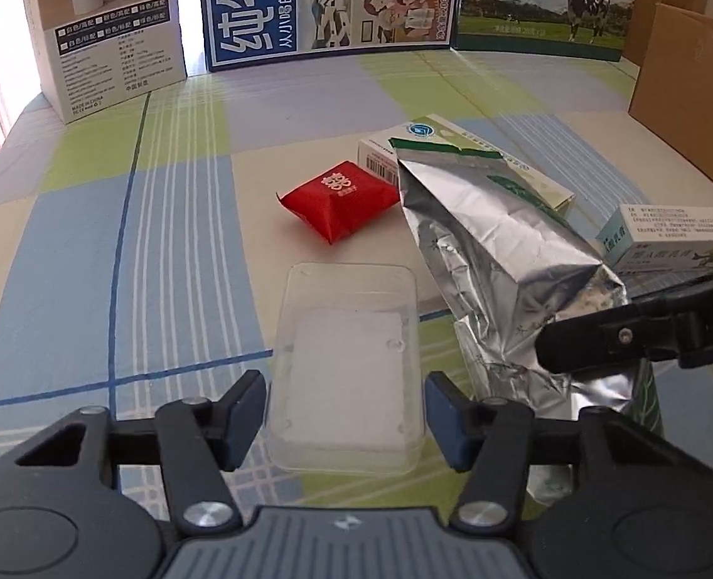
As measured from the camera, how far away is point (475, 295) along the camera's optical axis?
0.173 m

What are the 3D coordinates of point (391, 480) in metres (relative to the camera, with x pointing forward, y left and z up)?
(0.162, -0.013, -0.070)

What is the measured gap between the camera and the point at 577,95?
42.6 cm

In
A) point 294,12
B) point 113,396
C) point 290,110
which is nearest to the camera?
point 113,396

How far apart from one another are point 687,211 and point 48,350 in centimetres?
36.1

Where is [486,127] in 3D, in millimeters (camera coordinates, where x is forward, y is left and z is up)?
(355, -106, 130)

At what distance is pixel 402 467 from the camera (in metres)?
0.159

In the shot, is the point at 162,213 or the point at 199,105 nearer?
the point at 162,213

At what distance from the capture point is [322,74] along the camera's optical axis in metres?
0.415

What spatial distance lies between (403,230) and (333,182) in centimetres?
4.8

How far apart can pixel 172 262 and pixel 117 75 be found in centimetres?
24.2

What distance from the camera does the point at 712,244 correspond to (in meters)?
0.225

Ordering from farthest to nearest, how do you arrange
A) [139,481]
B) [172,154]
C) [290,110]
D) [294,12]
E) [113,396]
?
1. [294,12]
2. [290,110]
3. [172,154]
4. [113,396]
5. [139,481]

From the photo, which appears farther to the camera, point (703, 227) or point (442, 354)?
point (703, 227)

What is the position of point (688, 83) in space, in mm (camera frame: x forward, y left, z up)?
(318, -306, 183)

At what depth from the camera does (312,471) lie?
6.39 inches

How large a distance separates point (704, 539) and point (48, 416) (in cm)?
22.2

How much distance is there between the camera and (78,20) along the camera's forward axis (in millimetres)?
292

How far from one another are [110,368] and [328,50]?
15.38 inches

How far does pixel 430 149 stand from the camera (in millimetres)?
211

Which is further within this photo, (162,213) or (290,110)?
(290,110)

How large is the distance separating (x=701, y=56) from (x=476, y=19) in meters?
0.263

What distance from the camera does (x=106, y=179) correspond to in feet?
0.941
